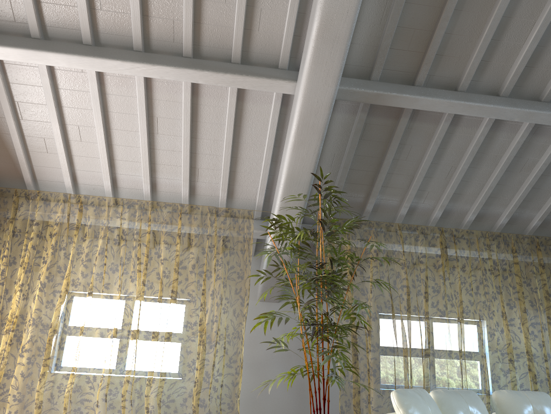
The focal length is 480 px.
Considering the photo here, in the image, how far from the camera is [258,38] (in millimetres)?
4176

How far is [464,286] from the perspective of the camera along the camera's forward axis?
10555 millimetres

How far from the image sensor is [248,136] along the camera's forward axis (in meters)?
4.93

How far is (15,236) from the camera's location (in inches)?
539

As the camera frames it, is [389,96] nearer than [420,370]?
Yes

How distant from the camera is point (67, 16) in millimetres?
4012

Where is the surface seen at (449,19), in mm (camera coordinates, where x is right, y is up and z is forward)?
(1460, 1573, 4013)

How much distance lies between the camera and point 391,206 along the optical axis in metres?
5.69

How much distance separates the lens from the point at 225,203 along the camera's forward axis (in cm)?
552

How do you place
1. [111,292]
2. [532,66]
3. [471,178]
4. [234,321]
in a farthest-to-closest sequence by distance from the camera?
1. [111,292]
2. [234,321]
3. [471,178]
4. [532,66]

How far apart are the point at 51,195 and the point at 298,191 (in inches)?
438

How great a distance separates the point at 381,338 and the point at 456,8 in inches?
278

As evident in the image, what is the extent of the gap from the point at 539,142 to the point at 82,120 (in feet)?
15.5

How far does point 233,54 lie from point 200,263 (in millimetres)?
9001

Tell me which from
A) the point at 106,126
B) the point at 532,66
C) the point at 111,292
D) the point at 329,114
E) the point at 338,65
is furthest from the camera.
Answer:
the point at 111,292

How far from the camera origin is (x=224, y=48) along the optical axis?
4.23 metres

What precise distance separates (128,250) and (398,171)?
9710 millimetres

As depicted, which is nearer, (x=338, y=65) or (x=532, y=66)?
(x=338, y=65)

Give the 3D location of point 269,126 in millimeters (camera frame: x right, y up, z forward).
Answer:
(-56, 799, 4769)

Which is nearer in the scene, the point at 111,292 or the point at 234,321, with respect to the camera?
the point at 234,321

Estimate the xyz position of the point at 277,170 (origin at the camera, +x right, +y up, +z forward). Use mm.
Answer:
(27, 406, 5257)

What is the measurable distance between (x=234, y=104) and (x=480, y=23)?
89.8 inches

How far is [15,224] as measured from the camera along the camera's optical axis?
1373 cm
